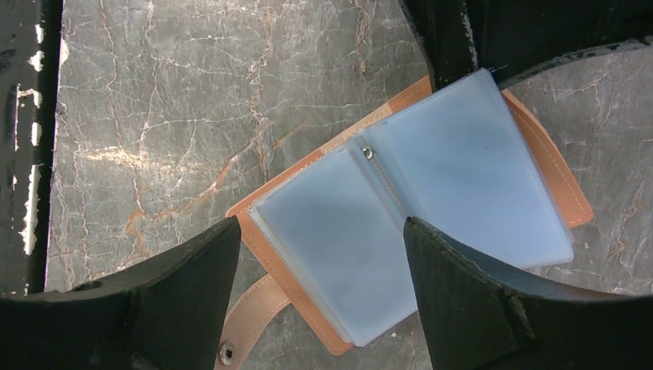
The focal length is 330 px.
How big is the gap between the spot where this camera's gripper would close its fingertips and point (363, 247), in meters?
0.030

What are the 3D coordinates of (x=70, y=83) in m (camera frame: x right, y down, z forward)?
(-0.121, -0.049, 0.157)

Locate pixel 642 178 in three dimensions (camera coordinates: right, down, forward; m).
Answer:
(0.188, -0.005, 0.196)

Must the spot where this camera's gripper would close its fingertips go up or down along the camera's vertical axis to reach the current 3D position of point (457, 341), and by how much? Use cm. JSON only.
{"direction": "down", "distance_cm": 2.6}

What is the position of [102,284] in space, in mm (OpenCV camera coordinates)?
(-52, 23, 77)

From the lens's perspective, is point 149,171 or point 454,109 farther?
point 149,171

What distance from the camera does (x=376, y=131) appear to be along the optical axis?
15.8cm

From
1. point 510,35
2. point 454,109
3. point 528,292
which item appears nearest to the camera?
point 528,292

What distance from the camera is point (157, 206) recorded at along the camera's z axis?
6.72 inches

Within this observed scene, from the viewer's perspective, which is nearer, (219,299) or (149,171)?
(219,299)

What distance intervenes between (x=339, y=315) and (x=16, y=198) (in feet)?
0.562

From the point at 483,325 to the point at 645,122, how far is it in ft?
0.650

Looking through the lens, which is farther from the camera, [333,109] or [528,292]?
[333,109]

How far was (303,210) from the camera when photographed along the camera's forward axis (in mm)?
160

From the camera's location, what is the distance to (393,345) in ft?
0.653

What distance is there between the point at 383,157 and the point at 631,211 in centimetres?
16.4

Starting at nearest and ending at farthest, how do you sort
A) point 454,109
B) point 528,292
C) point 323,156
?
point 528,292
point 454,109
point 323,156

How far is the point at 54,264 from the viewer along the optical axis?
17.0cm

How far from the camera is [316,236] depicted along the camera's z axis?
0.163 meters

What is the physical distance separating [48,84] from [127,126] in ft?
0.128

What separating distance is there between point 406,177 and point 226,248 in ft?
0.287

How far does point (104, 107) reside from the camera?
160 mm

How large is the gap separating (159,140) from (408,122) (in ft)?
0.397

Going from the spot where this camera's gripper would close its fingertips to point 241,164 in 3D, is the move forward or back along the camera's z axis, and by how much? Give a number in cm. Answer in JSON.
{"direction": "forward", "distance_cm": 2.2}

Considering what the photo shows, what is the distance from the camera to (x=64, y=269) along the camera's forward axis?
0.563 feet

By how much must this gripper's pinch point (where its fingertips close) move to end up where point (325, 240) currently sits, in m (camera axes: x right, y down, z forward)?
(0.002, 0.010, 0.014)

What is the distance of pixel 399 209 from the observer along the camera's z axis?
164 millimetres
